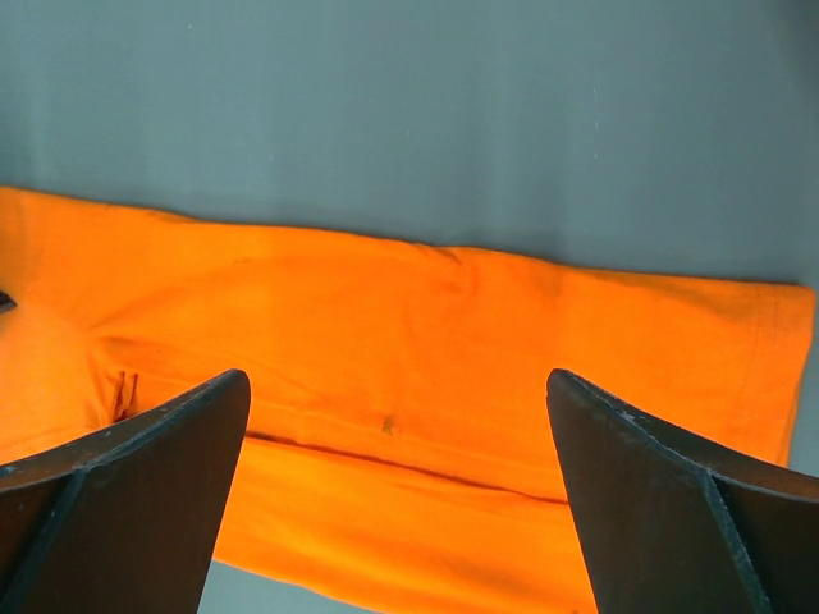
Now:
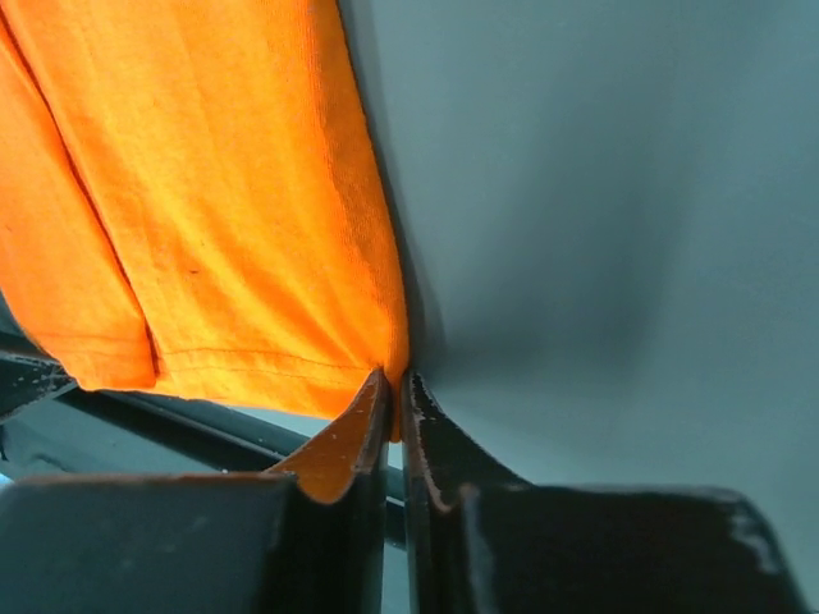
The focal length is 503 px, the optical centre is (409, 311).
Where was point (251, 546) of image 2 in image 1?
on the gripper
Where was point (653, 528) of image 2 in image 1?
on the gripper
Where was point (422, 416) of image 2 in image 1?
on the gripper
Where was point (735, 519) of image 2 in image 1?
on the gripper
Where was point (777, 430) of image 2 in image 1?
out of view
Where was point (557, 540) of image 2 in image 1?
on the gripper
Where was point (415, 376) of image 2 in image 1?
on the gripper
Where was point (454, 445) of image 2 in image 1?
on the gripper
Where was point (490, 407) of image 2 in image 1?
out of view
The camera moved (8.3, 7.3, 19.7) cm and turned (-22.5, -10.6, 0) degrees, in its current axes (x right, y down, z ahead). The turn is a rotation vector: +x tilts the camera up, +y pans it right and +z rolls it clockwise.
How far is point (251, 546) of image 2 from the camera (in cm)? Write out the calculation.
Same point in image 1: it moves with the camera, so can't triangulate
Depth by eye ≈ 3.1 cm
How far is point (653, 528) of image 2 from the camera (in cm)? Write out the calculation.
Same point in image 1: it moves with the camera, so can't triangulate
Depth by eye ≈ 3.2 cm
